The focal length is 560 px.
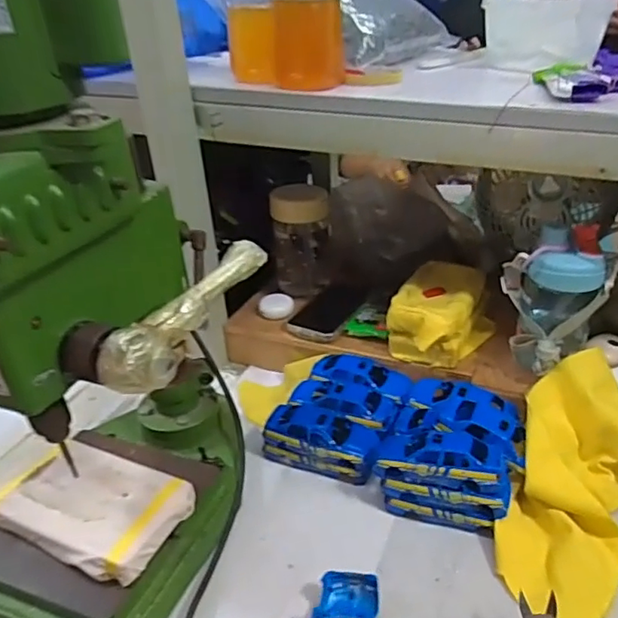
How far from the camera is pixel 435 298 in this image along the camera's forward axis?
70.7cm

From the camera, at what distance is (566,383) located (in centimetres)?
59.7

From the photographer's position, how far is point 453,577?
0.505 m

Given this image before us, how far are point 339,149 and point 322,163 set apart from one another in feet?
1.537

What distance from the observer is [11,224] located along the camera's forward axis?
368mm

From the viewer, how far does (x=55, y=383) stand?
0.449 m

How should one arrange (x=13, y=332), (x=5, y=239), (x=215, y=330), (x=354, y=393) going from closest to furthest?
(x=5, y=239) → (x=13, y=332) → (x=354, y=393) → (x=215, y=330)

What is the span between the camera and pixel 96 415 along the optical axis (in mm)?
755

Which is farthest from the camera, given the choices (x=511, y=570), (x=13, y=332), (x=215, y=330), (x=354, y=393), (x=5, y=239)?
(x=215, y=330)

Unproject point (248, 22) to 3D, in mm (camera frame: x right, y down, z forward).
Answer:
(-63, -305, 638)

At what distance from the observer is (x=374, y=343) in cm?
74.1

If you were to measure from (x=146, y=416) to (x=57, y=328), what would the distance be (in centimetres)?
22.4

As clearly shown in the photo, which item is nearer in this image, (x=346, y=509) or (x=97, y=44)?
(x=97, y=44)

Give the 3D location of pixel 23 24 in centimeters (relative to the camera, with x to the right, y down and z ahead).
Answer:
(-16.6, -16.6, 36.0)

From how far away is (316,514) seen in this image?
1.920 ft

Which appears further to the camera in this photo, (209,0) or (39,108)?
(209,0)

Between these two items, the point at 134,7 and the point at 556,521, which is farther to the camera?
the point at 134,7

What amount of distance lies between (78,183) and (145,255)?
0.123 meters

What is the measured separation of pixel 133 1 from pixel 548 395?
1.954 feet

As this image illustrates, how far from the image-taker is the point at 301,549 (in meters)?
0.550

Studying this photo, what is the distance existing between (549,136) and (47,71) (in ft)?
1.336

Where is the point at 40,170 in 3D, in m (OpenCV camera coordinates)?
(-0.171, -0.087, 0.385)

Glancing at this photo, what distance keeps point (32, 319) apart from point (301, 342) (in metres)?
0.379
